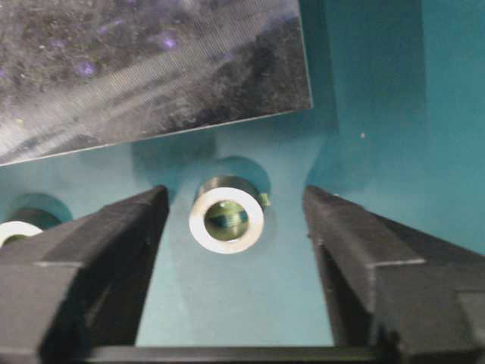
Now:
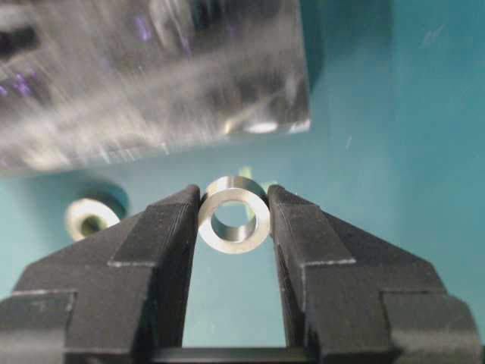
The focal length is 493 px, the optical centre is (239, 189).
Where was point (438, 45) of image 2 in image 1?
out of view
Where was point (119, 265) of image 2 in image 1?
on the gripper
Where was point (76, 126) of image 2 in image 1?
out of view
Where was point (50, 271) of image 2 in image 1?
on the gripper
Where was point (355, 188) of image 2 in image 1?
[375, 199]
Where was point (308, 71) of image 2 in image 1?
[310, 39]
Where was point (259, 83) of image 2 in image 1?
[240, 50]
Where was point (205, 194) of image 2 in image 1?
moved
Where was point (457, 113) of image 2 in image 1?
out of view
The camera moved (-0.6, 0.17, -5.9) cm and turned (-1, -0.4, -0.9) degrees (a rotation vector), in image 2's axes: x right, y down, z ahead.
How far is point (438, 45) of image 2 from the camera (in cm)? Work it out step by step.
In image 1: out of view, so can't triangulate
Estimated depth ≈ 20.3 cm
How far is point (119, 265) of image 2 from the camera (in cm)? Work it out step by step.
In image 1: it moves with the camera, so can't triangulate
Estimated depth ≈ 9.0 cm
